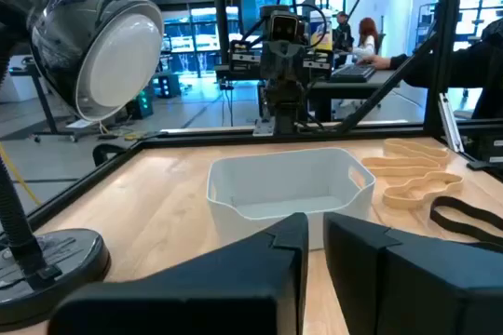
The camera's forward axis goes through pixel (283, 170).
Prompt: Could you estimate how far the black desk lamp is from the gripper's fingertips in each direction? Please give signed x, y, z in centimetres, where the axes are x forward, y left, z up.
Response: 13.6, 16.7, 12.9

